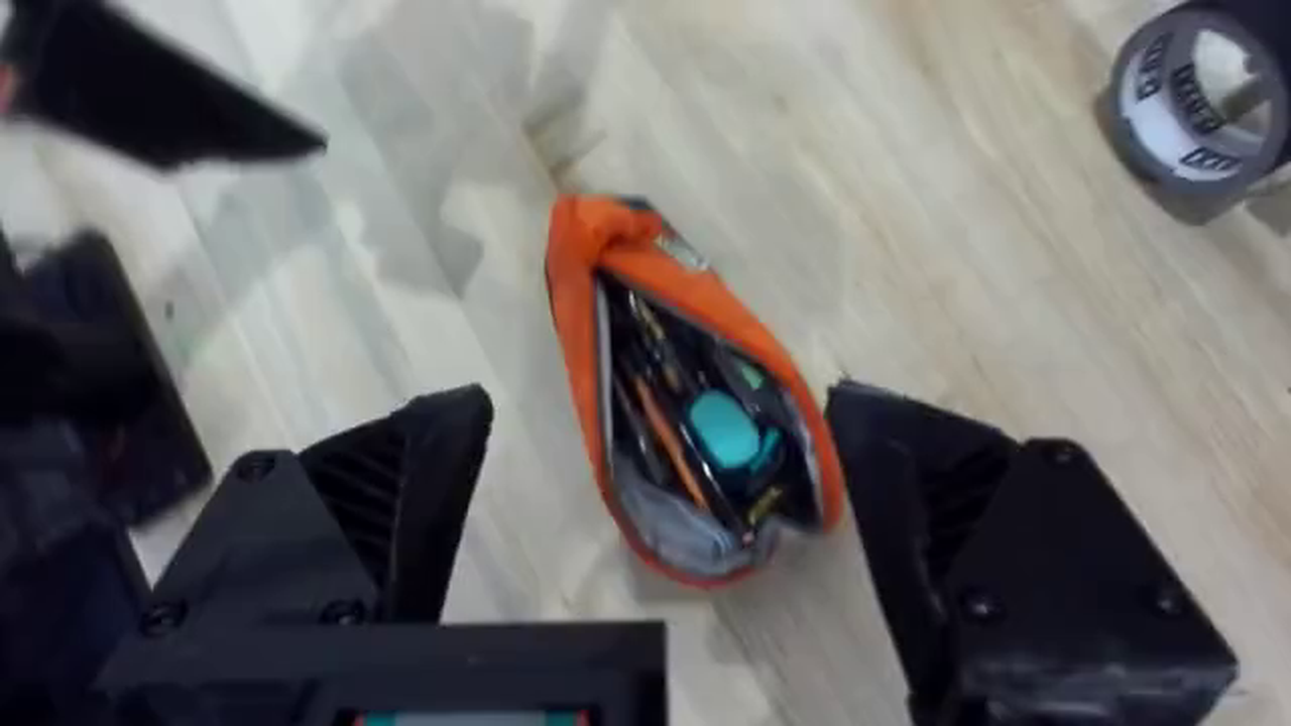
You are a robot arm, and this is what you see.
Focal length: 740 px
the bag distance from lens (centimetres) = 39.7
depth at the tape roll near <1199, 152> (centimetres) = 38.9
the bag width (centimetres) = 10.1
